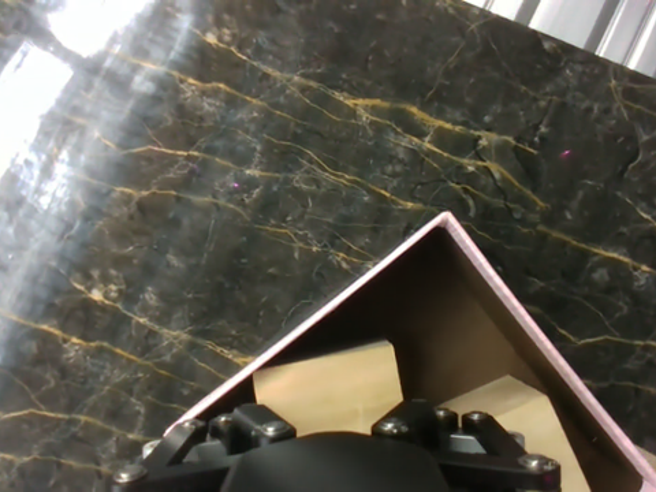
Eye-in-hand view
The range from the camera to the spot at pixel (414, 317) is 32 centimetres.
Along the camera's viewing axis, the spot at pixel (530, 362) is 31 centimetres out.
The distance from the camera to the spot at pixel (458, 216) is 32 centimetres.
From the lens, the spot at pixel (78, 448) is about 32 centimetres away.
The range from the camera to the spot at pixel (58, 453) is 32 centimetres.
